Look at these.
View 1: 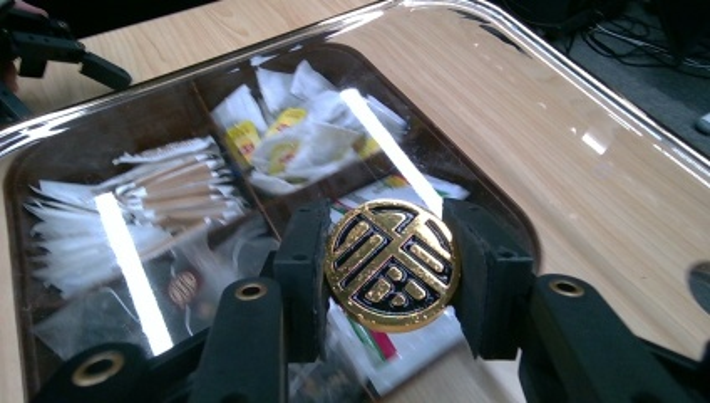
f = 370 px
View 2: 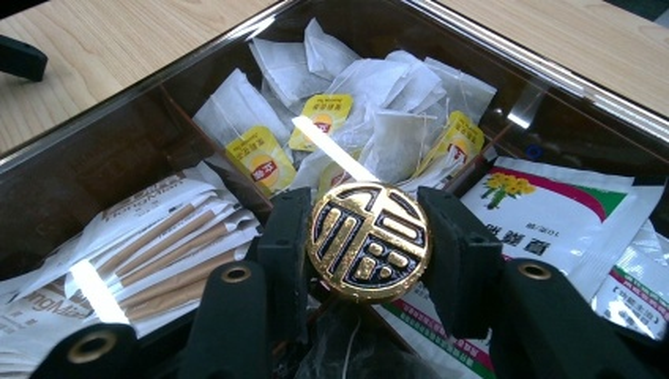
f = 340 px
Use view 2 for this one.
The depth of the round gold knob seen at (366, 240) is 8.5 cm.
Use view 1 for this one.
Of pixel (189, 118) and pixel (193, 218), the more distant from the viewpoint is pixel (189, 118).
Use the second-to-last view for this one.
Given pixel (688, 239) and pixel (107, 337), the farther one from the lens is pixel (688, 239).
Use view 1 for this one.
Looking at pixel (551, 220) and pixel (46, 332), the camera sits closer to pixel (46, 332).
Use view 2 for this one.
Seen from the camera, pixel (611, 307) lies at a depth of 11.2 cm.
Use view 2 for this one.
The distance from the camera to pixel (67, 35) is 26.7 cm.
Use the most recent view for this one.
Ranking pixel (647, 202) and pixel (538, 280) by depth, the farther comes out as pixel (647, 202).
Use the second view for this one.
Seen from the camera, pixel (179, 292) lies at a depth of 12.2 cm.
